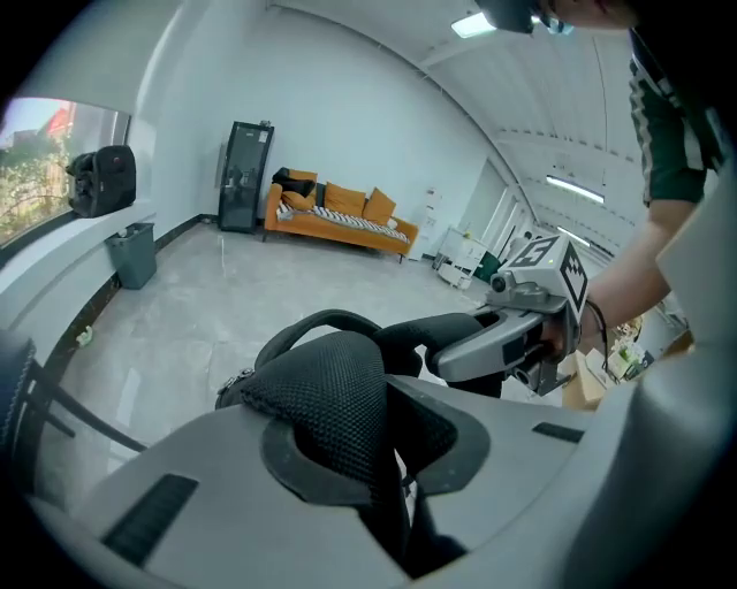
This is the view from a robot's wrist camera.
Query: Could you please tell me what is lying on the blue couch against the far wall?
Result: The couch is actually orange, and it has cushions, a dark item and a striped cloth on it.
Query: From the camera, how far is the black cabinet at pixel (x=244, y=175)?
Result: ~1.38 m.
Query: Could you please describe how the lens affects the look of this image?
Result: The fisheye lens bends straight lines into curves and leaves the corners dark.
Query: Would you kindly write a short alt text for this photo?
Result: A wide-angle view past a gripper holding black padded mesh material, with a person's arm working a second device in a bright room.
